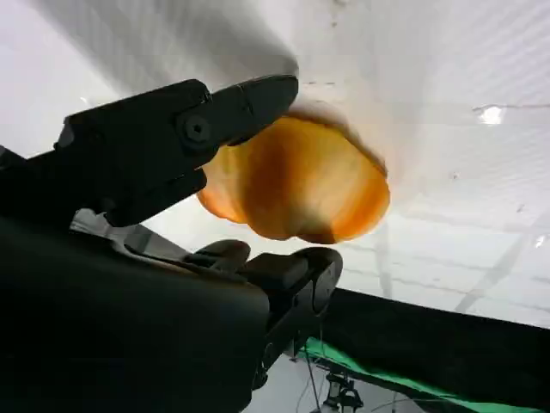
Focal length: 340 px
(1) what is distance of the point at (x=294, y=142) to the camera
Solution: The camera is 5.4 inches from the point at (x=294, y=142).
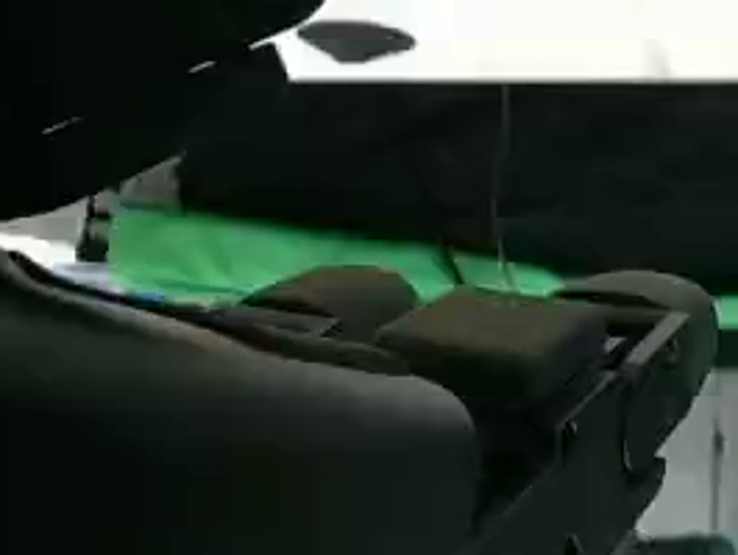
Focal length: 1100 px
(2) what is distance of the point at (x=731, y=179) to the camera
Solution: The camera is 30.4 inches from the point at (x=731, y=179).
